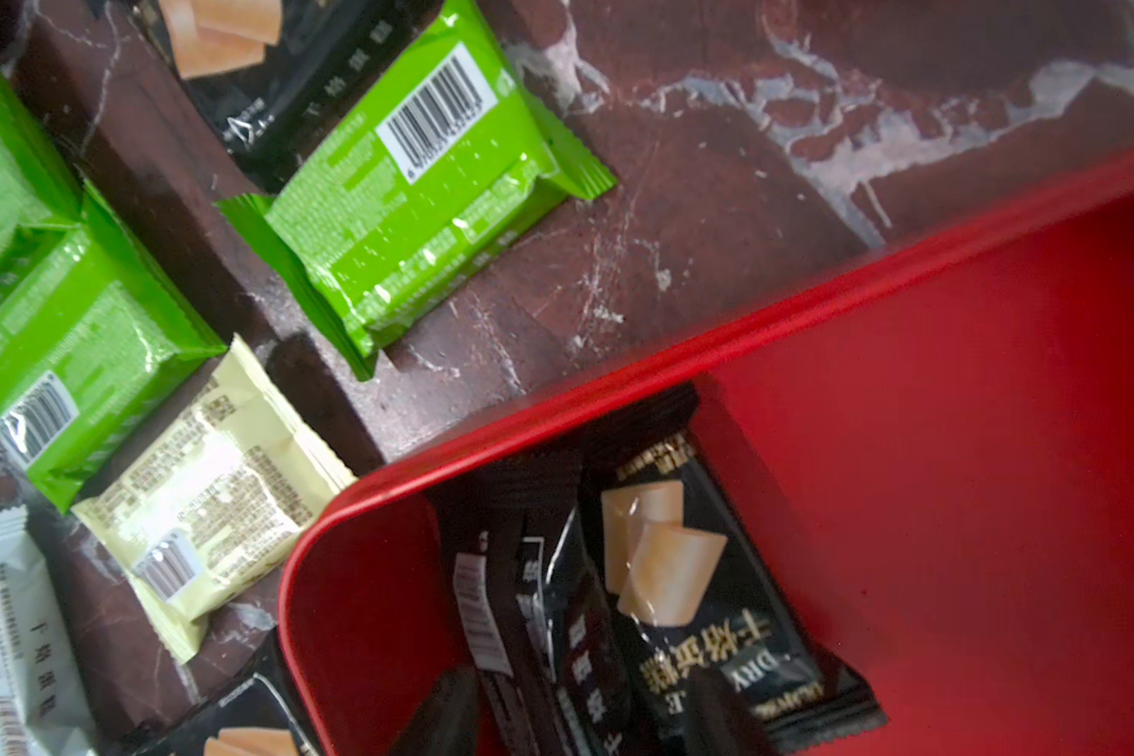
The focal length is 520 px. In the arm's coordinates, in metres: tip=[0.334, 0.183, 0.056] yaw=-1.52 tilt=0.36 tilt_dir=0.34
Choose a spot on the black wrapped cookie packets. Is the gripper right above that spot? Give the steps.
Black wrapped cookie packets: at (546, 582)
Where the gripper would land: (587, 651)
Error right in the image: about -0.007 m
Error up in the image: about 0.015 m
Image right, in the arm's axes = (cos(yaw), sin(yaw)) = (cos(-1.52), sin(-1.52)) = (0.051, -0.999)
Image up, in the arm's axes = (-sin(yaw), cos(yaw)) = (0.999, 0.051)
Move = error right * image right + error up * image up = -0.007 * (0.051, -0.999) + 0.015 * (0.999, 0.051) = (0.015, 0.008) m
Target = tip + move = (0.334, 0.183) + (0.015, 0.008) = (0.349, 0.191) m
Length of the move = sqrt(0.015^2 + 0.008^2) = 0.017 m
Lined up (within 0.02 m)? 0.017 < 0.02, so yes
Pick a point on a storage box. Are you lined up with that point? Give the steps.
Storage box: at (1012, 422)
Where the gripper would land: (587, 651)
Error right in the image: about 0.093 m
Error up in the image: about 0.043 m
Image right, in the arm's axes = (cos(yaw), sin(yaw)) = (cos(-1.52), sin(-1.52)) = (0.051, -0.999)
Image up, in the arm's axes = (-sin(yaw), cos(yaw)) = (0.999, 0.051)
Move = error right * image right + error up * image up = 0.093 * (0.051, -0.999) + 0.043 * (0.999, 0.051) = (0.048, -0.091) m
Target = tip + move = (0.334, 0.183) + (0.048, -0.091) = (0.382, 0.092) m
Length of the move = sqrt(0.048^2 + (-0.091)^2) = 0.103 m
Lined up (within 0.02 m)? 0.103 >= 0.02, so no
